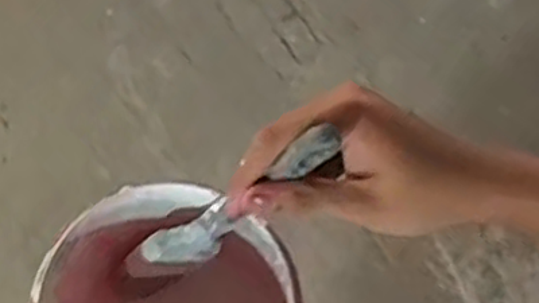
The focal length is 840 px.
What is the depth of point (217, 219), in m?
0.51
